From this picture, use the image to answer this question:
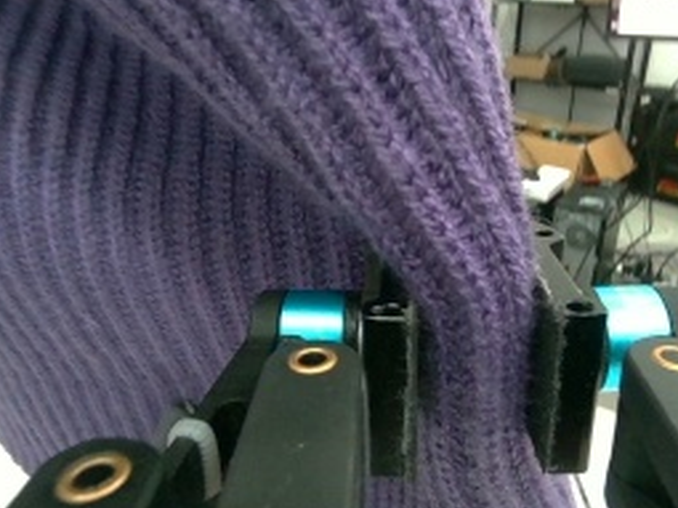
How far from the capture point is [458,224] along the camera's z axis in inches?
3.03

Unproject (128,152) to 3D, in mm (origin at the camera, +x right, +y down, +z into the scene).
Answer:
(-34, -16, 98)

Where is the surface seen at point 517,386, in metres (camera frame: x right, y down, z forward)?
(0.028, 0.021, 0.088)

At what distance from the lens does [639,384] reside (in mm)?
64

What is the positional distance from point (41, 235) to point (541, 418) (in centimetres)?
8.9

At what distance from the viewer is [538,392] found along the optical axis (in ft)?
0.281

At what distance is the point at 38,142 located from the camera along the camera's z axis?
100mm

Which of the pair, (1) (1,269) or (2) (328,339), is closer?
(2) (328,339)

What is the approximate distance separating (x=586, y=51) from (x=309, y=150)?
322.2 cm

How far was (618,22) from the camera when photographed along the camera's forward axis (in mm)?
1391

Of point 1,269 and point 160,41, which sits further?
point 1,269

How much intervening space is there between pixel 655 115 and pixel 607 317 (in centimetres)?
277.8

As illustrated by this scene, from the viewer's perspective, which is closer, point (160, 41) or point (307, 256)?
point (160, 41)

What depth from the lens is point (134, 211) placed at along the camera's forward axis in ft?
0.328

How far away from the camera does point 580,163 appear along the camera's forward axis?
2276 millimetres

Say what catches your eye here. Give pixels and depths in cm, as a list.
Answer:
- ribbed hat (166,155): 9.6 cm

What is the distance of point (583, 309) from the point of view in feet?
0.259
